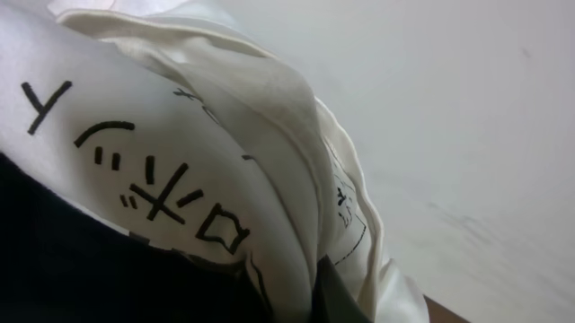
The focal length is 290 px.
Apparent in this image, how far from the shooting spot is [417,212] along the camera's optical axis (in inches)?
11.82

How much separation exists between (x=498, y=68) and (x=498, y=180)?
0.103 m

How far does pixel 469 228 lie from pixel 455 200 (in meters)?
0.043

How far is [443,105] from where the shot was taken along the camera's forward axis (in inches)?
8.66

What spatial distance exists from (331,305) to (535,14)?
20.8 centimetres

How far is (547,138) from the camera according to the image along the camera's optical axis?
0.695 ft

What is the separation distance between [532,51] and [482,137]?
0.068 m

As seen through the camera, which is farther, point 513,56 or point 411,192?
point 411,192

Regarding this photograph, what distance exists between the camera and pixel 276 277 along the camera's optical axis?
0.074 metres

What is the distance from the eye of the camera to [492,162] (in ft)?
0.781

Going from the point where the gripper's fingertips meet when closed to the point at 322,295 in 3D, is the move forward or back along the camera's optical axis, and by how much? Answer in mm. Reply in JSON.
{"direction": "back", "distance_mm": 30}

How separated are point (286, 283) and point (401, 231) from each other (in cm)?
29.0

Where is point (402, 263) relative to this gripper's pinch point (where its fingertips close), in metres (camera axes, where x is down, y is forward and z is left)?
(0.093, 0.271, -0.143)

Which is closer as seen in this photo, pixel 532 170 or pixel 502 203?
pixel 532 170

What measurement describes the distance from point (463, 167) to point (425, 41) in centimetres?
11.6

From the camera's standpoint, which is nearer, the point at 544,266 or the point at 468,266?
the point at 544,266

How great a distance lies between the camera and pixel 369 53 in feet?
0.697

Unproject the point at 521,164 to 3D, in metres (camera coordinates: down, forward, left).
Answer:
(0.002, 0.232, -0.186)

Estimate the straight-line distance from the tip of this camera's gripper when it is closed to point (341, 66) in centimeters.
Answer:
17.5

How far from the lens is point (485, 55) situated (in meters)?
0.190

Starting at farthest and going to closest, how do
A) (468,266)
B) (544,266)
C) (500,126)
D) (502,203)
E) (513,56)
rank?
(468,266) > (544,266) > (502,203) > (500,126) > (513,56)

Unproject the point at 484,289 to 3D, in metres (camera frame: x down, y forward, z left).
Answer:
(0.154, 0.351, -0.237)

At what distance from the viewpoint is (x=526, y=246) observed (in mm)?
285

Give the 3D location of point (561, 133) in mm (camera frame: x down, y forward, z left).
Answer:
(-21, 207, -195)

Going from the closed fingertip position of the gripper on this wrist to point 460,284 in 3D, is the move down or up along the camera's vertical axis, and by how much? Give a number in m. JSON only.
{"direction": "down", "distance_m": 0.118}

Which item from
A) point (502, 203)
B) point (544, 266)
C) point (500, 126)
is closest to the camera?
point (500, 126)

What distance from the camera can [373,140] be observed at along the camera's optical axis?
26.0 centimetres
